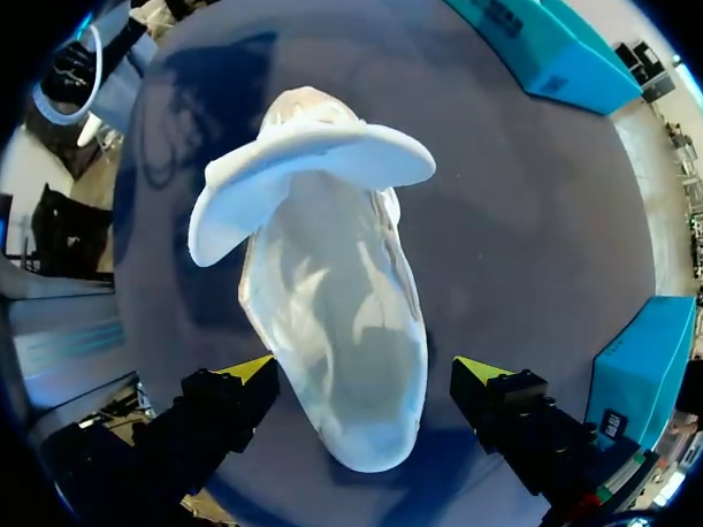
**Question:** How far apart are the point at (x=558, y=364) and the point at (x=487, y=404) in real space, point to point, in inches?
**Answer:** roughly 10 inches

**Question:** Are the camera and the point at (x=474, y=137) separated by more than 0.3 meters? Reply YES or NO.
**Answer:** NO

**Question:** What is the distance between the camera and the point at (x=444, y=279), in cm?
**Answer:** roughly 21 centimeters

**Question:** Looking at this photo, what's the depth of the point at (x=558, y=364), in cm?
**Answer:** roughly 20 centimeters

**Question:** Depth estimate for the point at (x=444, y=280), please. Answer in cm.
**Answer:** roughly 21 centimeters

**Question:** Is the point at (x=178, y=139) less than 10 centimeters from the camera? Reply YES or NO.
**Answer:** NO

